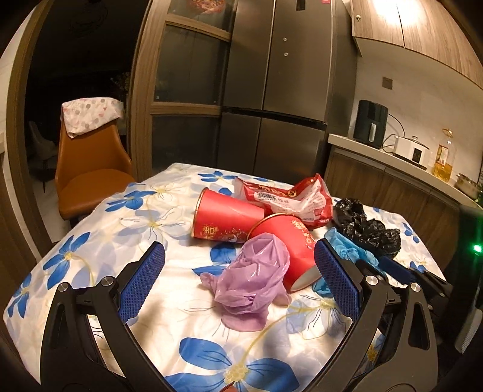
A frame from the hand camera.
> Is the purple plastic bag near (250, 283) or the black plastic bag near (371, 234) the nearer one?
The purple plastic bag.
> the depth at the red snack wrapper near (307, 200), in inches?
10 inches.
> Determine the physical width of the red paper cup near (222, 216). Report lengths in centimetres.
7 centimetres.
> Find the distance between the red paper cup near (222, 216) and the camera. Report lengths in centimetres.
22 centimetres.
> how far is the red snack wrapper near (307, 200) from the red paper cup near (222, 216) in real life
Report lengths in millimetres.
121 millimetres.
